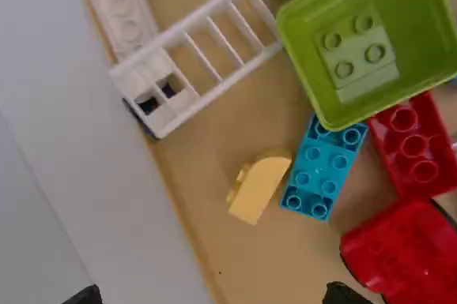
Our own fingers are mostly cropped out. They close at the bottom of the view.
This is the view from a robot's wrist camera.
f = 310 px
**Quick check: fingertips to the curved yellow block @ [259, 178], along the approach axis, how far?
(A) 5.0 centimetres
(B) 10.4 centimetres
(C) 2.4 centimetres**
(B)

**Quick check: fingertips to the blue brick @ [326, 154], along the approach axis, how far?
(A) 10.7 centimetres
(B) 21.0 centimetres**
(A)

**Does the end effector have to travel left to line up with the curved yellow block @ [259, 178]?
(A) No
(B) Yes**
(A)

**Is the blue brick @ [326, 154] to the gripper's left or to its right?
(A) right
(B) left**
(A)

